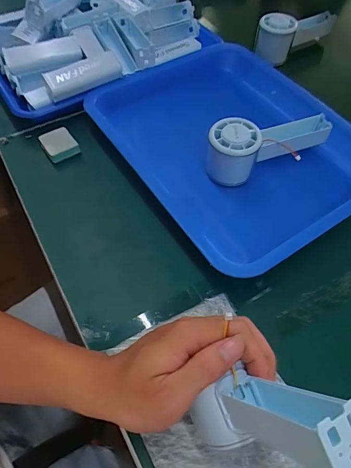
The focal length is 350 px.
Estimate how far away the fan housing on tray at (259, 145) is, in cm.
42.5
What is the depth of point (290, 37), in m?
0.56
